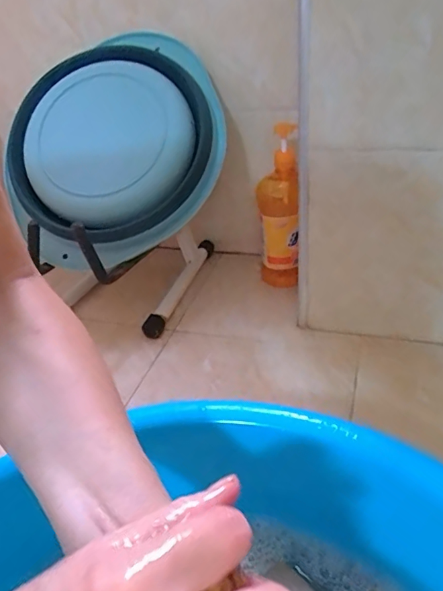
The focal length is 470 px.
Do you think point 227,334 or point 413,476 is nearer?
point 413,476

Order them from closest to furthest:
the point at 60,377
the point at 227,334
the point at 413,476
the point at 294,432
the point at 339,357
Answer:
the point at 60,377 → the point at 413,476 → the point at 294,432 → the point at 339,357 → the point at 227,334

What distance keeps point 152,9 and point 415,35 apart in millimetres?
461

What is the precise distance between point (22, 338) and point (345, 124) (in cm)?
44.7

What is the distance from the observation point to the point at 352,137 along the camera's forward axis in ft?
1.822

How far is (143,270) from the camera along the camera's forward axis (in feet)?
3.626

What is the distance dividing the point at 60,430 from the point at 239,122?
2.302 ft

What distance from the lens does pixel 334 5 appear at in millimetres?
493

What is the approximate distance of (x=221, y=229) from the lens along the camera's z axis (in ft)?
3.196

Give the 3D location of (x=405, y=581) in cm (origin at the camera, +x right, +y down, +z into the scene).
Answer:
(13.6, 21.1, 34.4)

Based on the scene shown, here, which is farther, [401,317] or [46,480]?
[401,317]

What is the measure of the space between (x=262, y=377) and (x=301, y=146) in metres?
0.324

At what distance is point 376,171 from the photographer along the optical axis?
55.5 centimetres

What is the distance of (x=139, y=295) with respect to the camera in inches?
42.81

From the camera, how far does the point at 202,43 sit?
797mm

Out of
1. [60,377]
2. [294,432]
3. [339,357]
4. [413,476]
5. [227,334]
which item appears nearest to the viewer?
[60,377]

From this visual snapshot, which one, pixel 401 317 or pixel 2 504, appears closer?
pixel 2 504

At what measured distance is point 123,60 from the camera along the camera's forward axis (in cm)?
76.1

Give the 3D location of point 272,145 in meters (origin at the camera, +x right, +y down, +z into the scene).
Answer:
(0.086, -0.251, 0.781)

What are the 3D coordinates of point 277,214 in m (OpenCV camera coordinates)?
(0.095, -0.137, 0.793)

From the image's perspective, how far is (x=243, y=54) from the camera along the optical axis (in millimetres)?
770

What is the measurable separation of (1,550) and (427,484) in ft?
0.989

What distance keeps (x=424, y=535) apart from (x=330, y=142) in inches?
16.98
